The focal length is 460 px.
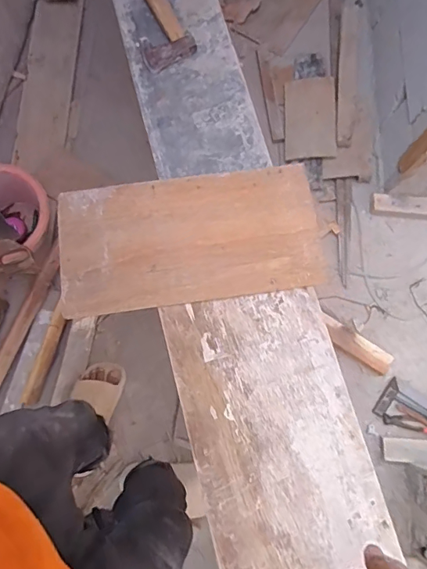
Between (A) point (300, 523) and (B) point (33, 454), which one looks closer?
(B) point (33, 454)

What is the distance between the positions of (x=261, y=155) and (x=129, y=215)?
9.91 inches

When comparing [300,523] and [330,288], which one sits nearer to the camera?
[300,523]

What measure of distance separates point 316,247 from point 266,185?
0.132 metres

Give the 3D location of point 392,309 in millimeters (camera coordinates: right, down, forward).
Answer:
(516, 69, 1366)

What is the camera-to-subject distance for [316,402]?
0.718m

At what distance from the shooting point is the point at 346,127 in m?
1.389

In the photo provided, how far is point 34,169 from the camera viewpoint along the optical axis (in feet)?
4.593

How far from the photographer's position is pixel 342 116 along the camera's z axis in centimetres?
139.4

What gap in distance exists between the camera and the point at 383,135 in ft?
4.484

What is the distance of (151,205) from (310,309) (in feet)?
1.019

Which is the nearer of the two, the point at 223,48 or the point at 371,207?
the point at 223,48

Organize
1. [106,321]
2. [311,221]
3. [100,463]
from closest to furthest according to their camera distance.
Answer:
1. [311,221]
2. [100,463]
3. [106,321]

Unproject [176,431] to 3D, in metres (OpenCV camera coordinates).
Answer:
(-0.104, 0.398, 1.290)

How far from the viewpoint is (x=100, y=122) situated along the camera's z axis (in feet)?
4.906

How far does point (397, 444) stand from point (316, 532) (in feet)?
2.213

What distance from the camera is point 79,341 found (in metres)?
1.298

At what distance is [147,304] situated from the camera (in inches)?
28.49

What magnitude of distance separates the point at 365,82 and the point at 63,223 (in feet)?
3.685

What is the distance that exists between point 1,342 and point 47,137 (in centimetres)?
64.4

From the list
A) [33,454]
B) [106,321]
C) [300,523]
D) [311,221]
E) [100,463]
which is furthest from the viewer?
[106,321]

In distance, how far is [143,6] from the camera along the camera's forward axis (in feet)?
2.700

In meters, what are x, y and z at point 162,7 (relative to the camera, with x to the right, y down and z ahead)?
(-0.096, -0.523, 0.811)
